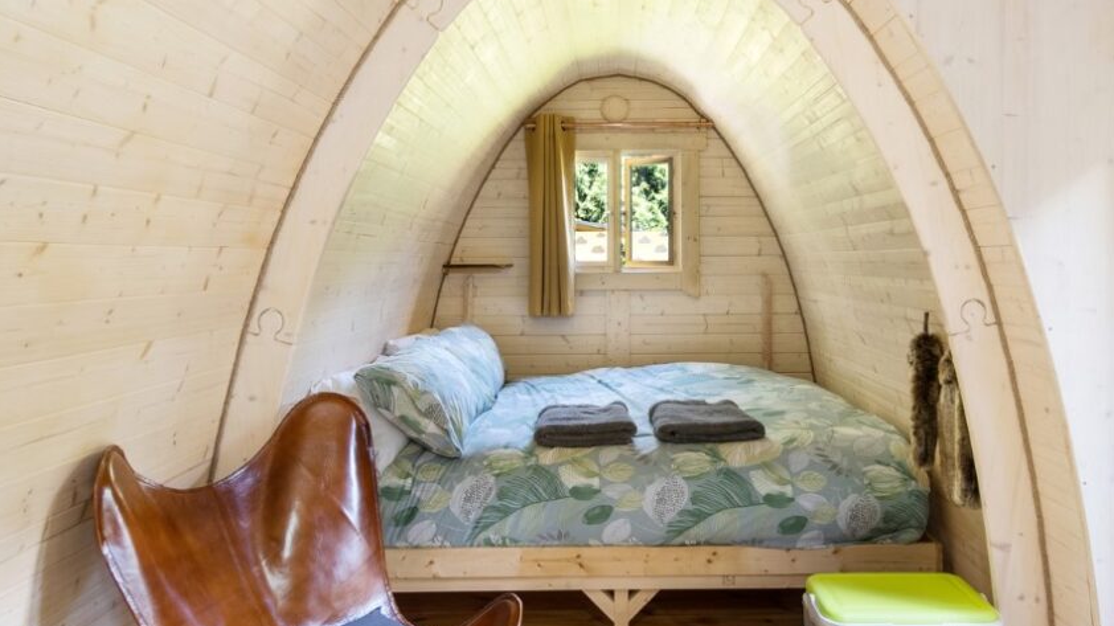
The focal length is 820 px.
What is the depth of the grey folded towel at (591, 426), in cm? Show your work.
Edges: (533, 429), (637, 426)
Real span ~ 38.5 cm
Span in the image = sqrt((637 - 533)**2 + (429 - 426)**2) = 104 px
Depth = focal length * real span / span in the image = 820 * 38.5 / 104 = 303.6 cm
